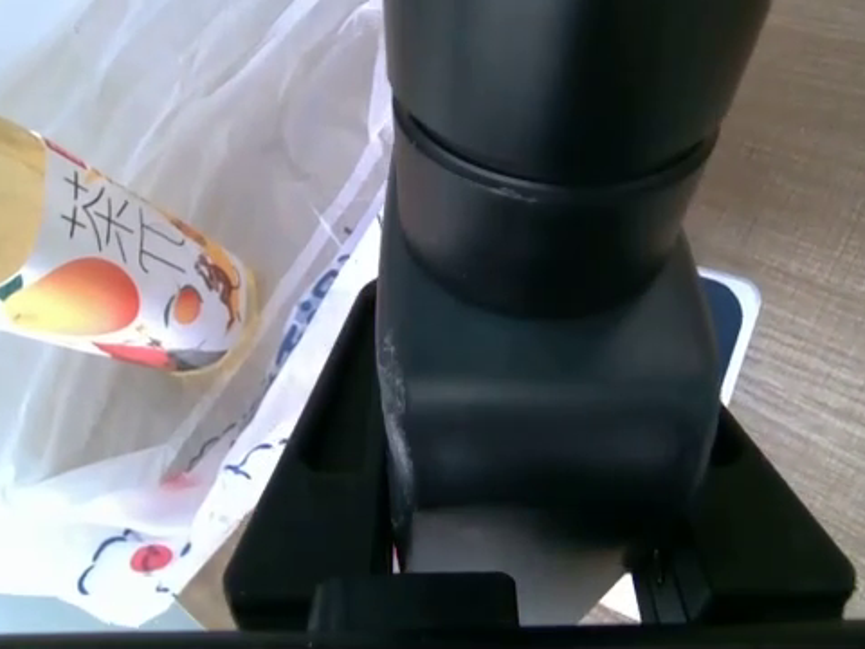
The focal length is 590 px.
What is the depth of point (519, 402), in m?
0.07
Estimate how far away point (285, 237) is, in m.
0.31
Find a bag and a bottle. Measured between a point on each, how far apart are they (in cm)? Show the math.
Bag: pixel (51, 453), depth ~ 29.5 cm
Bottle: pixel (15, 242), depth ~ 18.5 cm
Gap in the image plane ~ 11.0 cm
Depth gap = 29.5 - 18.5 = 11.0 cm
Total distance = sqrt(gap in the image plane**2 + depth gap**2) = sqrt(11.0**2 + 11.0**2) = 15.6 cm
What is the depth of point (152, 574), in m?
0.22
